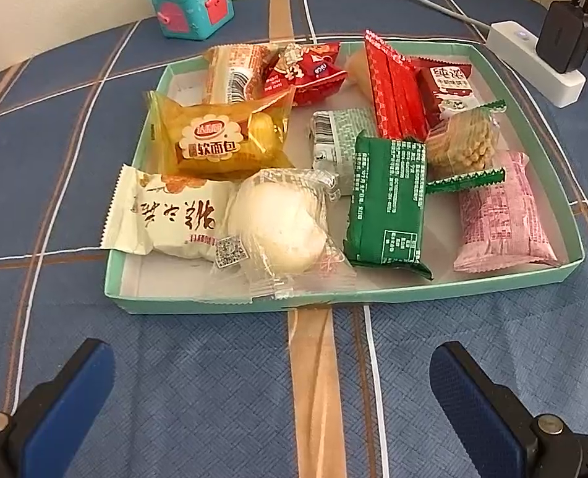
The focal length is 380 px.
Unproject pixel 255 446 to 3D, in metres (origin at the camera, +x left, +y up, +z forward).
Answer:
(0.019, -0.110, 0.180)

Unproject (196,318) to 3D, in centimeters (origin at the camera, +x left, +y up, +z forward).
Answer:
(5.8, -4.8, 22.1)

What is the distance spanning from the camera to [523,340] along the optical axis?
0.19m

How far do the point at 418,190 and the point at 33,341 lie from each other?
272mm

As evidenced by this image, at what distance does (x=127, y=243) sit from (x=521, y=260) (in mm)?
236

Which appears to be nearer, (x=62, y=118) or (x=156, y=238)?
(x=156, y=238)

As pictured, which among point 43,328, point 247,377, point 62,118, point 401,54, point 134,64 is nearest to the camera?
point 247,377

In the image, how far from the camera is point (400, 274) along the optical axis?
0.22 metres

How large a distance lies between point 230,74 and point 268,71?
0.113ft

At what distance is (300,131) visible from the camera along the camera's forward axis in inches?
11.25

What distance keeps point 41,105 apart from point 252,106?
0.31 meters

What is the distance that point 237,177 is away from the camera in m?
0.25

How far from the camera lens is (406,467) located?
167mm

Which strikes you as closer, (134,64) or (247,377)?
(247,377)

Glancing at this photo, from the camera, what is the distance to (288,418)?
0.613 feet

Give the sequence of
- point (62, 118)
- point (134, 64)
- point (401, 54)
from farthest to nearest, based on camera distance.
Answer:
1. point (134, 64)
2. point (62, 118)
3. point (401, 54)

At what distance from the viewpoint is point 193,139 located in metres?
0.23

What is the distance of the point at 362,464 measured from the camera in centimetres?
17.1

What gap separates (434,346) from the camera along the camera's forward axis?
7.88 inches

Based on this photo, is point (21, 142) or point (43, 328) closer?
point (43, 328)

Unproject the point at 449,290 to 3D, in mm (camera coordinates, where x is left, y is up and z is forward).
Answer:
(-87, -29, 199)

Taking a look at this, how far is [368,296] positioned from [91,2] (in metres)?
0.54

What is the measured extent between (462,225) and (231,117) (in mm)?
160
